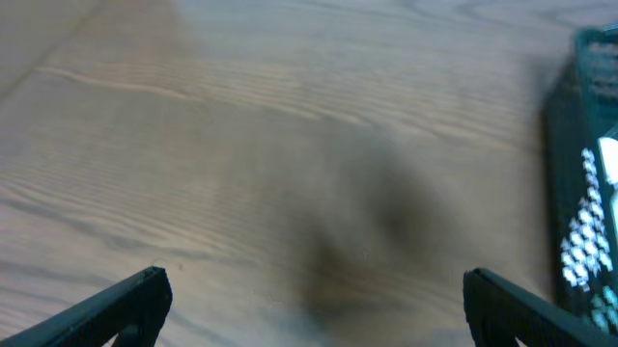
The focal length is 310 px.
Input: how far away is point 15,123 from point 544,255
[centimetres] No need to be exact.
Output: 64 centimetres.
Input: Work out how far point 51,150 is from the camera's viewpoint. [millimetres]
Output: 387 millimetres.
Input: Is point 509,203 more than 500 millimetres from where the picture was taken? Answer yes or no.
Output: No.
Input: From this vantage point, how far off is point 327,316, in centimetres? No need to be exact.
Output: 27 centimetres.
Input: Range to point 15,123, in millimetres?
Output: 416 millimetres.
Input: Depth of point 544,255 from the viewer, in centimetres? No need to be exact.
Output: 27 centimetres.
